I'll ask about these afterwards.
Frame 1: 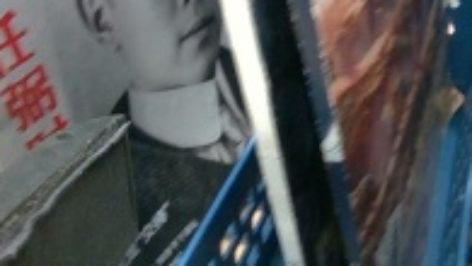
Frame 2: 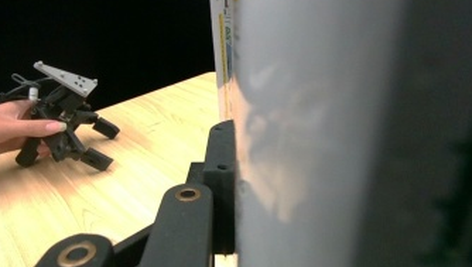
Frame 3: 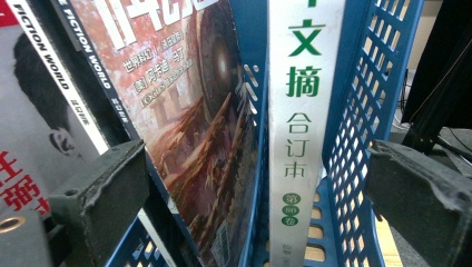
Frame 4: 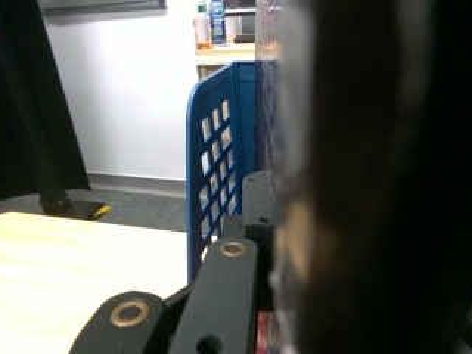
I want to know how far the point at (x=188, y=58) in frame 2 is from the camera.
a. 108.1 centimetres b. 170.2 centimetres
b

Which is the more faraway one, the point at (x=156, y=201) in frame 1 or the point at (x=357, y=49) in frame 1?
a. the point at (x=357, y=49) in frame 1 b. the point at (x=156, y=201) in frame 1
b

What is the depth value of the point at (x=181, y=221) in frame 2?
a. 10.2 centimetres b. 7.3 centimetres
b

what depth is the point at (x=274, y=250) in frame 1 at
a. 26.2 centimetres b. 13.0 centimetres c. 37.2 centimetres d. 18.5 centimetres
a

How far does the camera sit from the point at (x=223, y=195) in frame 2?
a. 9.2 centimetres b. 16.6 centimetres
a

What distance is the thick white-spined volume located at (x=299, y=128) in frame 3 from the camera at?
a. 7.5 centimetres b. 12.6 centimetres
a

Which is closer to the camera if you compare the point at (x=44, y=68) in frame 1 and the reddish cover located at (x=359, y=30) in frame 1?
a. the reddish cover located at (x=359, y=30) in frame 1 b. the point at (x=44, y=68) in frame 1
a

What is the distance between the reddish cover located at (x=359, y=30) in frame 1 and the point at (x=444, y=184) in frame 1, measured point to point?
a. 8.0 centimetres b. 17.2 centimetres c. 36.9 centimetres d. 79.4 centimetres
b

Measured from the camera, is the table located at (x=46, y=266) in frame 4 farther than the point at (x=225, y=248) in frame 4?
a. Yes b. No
a

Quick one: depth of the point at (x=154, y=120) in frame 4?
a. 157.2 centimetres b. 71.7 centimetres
a

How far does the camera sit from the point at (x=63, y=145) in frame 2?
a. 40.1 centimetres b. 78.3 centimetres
a

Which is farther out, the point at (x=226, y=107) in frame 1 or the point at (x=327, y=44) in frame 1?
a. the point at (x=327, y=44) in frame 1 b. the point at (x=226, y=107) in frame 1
b

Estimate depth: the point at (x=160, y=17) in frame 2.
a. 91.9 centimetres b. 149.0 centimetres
b

